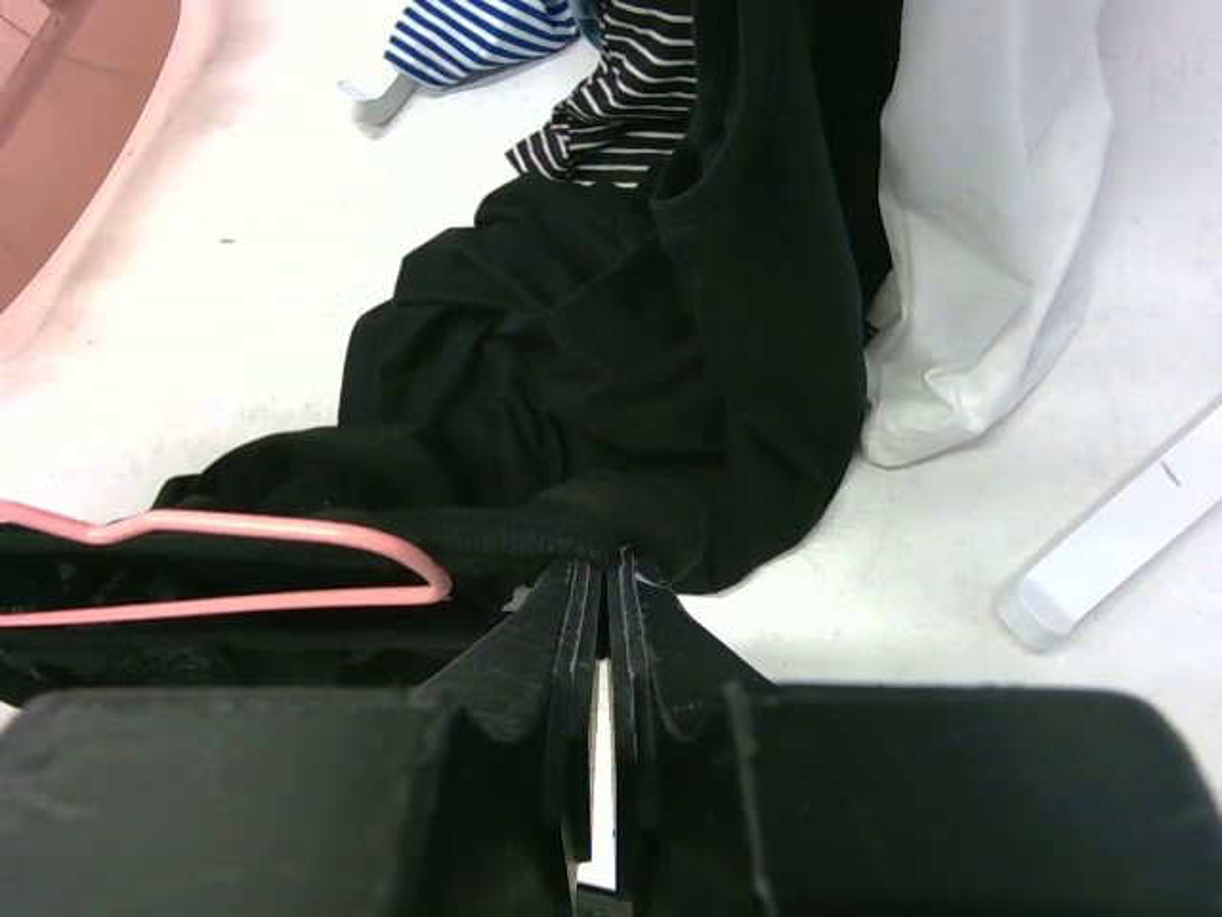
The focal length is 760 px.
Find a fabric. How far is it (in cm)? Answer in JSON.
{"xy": [447, 42], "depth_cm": 46.5}
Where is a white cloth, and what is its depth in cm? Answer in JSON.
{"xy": [999, 109], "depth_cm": 22.3}
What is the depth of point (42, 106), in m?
0.461
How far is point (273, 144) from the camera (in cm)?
51.6
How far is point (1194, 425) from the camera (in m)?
0.348
